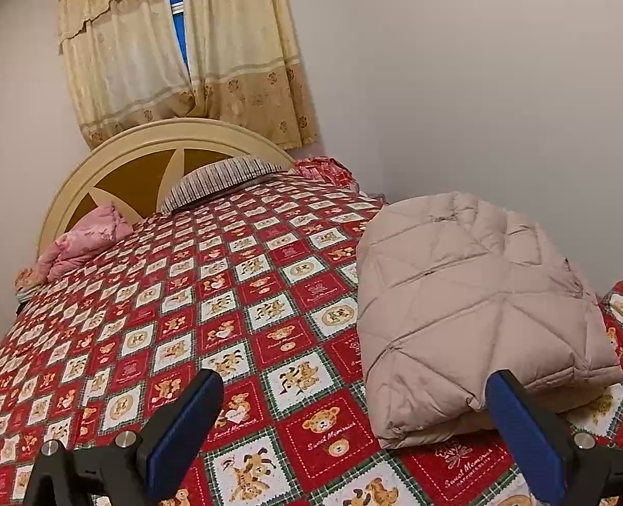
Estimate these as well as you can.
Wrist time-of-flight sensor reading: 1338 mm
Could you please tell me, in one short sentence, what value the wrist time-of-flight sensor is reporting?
The wrist time-of-flight sensor is reporting 1338 mm.

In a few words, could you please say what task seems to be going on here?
Folding or tidying bedding

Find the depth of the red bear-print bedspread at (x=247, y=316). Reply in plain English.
I'd say 54.7 cm.

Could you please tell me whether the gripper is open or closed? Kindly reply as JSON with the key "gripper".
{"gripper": "open"}

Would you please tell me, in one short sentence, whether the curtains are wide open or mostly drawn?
The curtains are mostly drawn, with a narrow gap between them.

